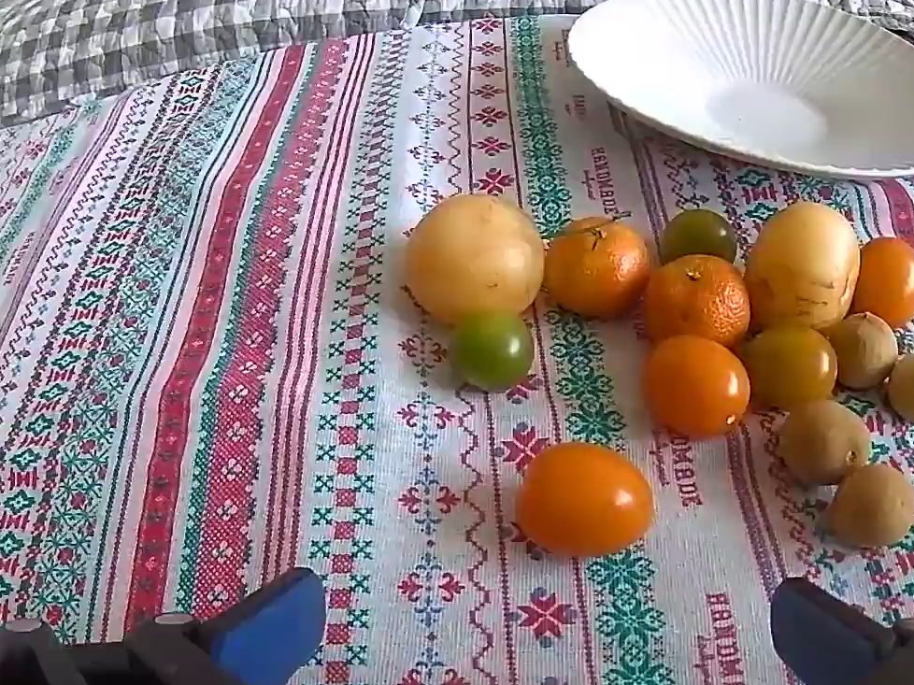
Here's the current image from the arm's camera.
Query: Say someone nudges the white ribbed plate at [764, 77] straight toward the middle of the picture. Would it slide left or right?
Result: left
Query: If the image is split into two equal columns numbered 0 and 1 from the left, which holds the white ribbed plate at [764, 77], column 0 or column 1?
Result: column 1
